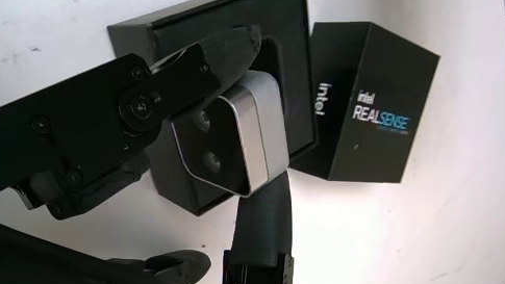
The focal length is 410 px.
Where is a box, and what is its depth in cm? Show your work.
Pixel: (372, 75)
Endpoints: (353, 180), (378, 26)
Apparent size = sqrt((378 - 353)^2 + (180 - 26)^2) = 156 px
True size: about 9.3 cm
Distance from the camera = focal length * true size / apparent size = 410 * 9.3 / 156 = 24.4 cm
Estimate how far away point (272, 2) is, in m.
0.181
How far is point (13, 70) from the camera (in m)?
0.166
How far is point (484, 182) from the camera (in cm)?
50.9
